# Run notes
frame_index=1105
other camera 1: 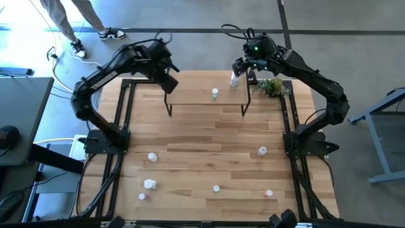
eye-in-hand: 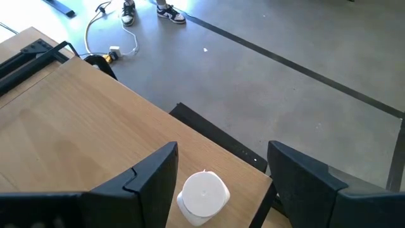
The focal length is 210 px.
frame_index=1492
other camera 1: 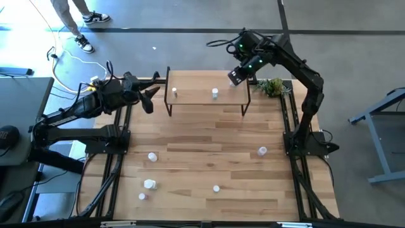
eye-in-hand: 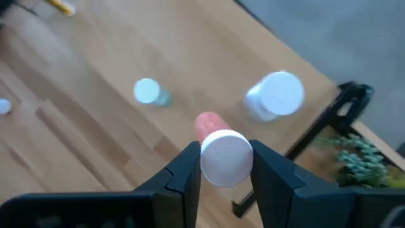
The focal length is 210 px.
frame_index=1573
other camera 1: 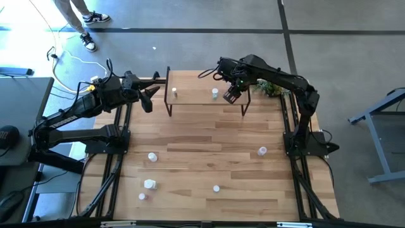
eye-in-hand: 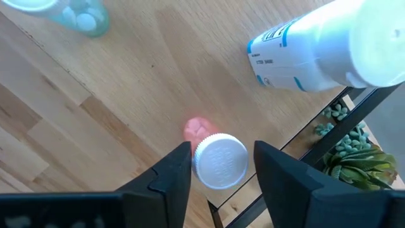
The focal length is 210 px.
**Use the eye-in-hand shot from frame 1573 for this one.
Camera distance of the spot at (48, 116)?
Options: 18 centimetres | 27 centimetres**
27 centimetres

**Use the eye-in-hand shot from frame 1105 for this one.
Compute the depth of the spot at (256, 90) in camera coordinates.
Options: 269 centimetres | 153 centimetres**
153 centimetres

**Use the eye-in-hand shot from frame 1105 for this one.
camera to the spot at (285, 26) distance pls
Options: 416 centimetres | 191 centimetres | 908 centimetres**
191 centimetres

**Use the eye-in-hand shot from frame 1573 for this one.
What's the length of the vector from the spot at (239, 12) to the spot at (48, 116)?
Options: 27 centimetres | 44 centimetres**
27 centimetres

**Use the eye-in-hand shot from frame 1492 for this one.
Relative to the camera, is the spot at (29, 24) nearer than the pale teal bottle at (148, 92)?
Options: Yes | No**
No

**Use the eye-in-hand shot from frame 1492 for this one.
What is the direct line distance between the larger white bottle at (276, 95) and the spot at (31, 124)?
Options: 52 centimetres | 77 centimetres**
52 centimetres

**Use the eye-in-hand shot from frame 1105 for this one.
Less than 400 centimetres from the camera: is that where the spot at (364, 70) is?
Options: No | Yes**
Yes

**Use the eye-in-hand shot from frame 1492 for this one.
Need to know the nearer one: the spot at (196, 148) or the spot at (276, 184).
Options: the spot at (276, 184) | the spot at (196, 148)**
the spot at (276, 184)

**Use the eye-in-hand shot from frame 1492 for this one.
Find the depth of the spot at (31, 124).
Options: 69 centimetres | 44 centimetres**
44 centimetres

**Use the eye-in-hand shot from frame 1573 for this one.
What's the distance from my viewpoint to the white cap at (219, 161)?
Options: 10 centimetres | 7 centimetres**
10 centimetres

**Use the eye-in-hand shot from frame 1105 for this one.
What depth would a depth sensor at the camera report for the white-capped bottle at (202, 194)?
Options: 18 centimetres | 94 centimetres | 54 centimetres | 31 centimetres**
18 centimetres

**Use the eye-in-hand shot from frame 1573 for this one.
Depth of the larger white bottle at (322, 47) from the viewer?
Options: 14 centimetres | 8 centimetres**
8 centimetres

